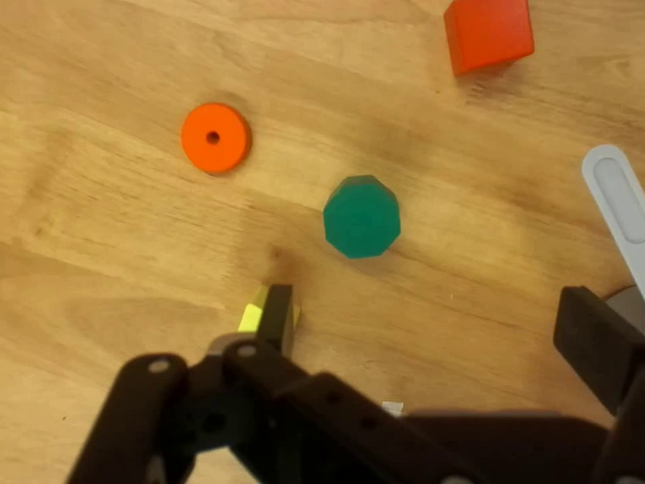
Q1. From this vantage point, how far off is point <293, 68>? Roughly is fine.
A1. 264 millimeters

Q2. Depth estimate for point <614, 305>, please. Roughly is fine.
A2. 268 millimeters

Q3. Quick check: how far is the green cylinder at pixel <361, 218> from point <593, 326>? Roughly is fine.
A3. 121 millimeters

